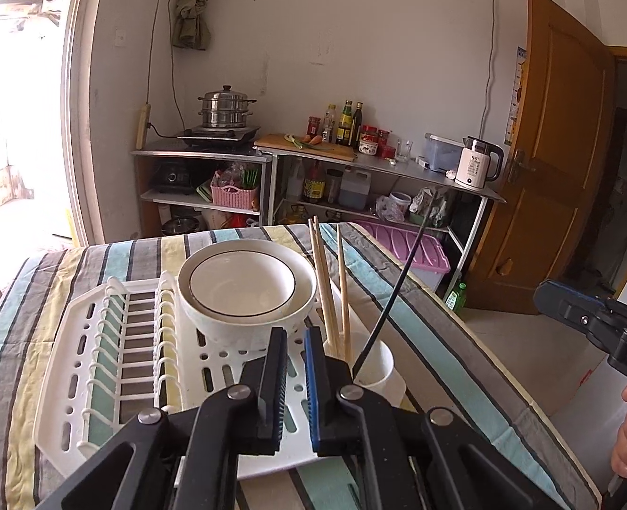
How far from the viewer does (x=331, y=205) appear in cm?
161.2

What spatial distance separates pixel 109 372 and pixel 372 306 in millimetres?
366

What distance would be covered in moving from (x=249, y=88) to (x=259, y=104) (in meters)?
0.12

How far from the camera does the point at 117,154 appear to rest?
109.3 cm

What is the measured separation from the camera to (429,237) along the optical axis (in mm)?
1600

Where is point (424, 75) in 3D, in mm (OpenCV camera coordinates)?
(640, -1011, 1322)

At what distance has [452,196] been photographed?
1533mm

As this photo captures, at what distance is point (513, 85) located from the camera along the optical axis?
4.086 ft

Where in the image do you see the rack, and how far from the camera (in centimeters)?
(123,355), 26.8 centimeters

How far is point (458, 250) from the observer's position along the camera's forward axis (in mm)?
1442

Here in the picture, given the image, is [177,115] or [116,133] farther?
[177,115]

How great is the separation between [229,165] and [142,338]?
1207mm

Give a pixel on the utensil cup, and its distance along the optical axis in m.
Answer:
(380,372), 0.248 m

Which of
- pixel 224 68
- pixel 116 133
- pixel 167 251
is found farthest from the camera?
pixel 224 68

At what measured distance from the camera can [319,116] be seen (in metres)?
1.52

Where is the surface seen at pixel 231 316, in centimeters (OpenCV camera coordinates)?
(-7.7, 5.8, 26.3)

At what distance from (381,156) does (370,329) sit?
128.1cm

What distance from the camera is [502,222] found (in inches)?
51.82

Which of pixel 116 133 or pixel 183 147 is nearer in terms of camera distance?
pixel 116 133
